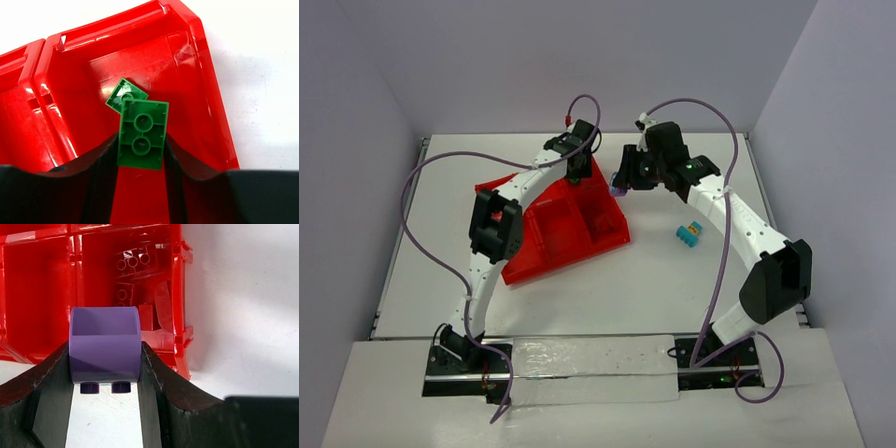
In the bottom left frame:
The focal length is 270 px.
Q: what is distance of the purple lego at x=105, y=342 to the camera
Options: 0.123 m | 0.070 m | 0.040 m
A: 0.123 m
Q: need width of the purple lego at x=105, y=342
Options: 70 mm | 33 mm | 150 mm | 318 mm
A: 33 mm
